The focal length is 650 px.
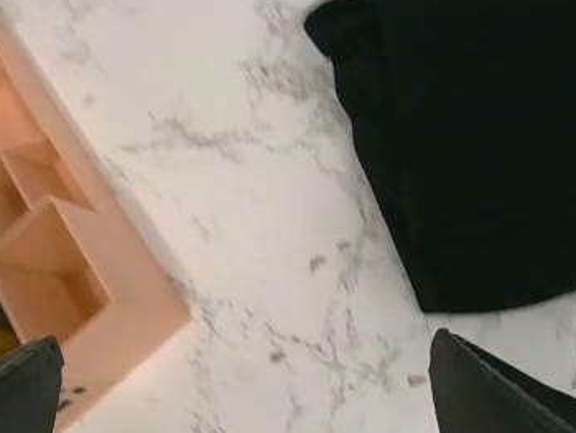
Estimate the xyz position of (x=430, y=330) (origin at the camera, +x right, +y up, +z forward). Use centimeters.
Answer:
(8.1, -6.5, 36.8)

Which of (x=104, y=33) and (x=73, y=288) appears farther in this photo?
(x=104, y=33)

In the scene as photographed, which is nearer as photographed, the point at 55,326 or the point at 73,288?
the point at 55,326

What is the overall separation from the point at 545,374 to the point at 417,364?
0.220 ft

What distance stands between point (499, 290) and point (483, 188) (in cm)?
5.5

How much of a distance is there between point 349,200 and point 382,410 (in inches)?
5.03

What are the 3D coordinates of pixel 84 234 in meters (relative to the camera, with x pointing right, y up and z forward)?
(-0.119, -0.011, 0.371)

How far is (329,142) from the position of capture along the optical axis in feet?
1.368

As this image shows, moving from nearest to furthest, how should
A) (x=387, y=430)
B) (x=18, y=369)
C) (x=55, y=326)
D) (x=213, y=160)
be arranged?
1. (x=18, y=369)
2. (x=387, y=430)
3. (x=55, y=326)
4. (x=213, y=160)

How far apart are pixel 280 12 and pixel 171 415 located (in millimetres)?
282

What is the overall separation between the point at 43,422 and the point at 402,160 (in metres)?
0.273

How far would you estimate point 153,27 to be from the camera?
0.490 metres

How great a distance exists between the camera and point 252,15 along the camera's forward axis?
460 millimetres

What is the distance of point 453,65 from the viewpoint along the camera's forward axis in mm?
365

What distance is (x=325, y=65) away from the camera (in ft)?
1.415

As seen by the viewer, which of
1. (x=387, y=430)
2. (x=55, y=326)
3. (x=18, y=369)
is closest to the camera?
(x=18, y=369)

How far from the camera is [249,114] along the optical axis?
0.443 m

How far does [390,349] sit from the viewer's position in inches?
14.68

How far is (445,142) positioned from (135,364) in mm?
243

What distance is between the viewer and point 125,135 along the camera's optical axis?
1.564 feet

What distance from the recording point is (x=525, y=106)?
0.348 meters

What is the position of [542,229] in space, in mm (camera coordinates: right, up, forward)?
(126, -7, 328)

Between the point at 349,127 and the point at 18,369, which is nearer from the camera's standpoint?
the point at 18,369
